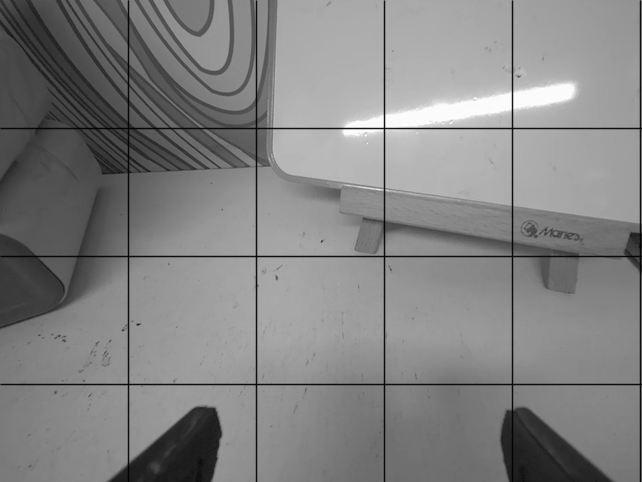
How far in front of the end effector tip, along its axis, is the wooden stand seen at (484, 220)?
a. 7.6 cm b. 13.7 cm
b. 13.7 cm
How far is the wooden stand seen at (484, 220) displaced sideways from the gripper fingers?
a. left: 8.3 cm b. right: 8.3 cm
b. right: 8.3 cm
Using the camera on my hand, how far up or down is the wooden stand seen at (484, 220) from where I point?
up: 1.5 cm
